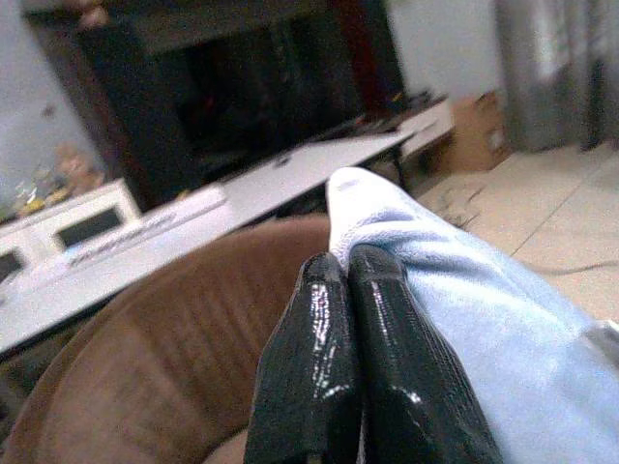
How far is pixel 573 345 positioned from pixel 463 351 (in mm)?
23

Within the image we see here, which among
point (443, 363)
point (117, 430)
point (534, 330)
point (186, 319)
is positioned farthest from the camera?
point (186, 319)

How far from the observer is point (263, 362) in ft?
0.221

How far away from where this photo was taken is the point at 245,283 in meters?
0.850

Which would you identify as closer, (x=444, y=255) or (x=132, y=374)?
(x=444, y=255)

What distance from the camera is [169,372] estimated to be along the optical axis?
2.561 ft

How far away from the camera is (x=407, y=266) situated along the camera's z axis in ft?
0.341

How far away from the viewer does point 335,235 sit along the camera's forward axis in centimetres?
10.7

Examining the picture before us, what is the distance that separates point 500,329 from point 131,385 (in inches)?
31.47

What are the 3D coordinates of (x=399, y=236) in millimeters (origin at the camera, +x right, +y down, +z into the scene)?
(23, 2, 103)

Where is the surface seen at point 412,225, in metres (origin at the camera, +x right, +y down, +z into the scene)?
(0.027, -0.001, 0.106)

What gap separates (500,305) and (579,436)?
2.8cm

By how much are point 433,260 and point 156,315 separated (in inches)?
31.83

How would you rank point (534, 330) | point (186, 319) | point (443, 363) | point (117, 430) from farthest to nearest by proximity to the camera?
point (186, 319)
point (117, 430)
point (534, 330)
point (443, 363)

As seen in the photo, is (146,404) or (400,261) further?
(146,404)

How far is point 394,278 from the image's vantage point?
3.11 inches

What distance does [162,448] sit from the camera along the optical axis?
2.406 feet

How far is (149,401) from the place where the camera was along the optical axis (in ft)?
2.444

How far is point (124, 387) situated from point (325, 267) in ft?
2.578

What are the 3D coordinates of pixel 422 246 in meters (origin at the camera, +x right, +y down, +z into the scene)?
(0.029, 0.004, 0.103)

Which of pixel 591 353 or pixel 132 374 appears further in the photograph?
pixel 132 374

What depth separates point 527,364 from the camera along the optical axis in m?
0.082

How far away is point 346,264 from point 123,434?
30.41 inches
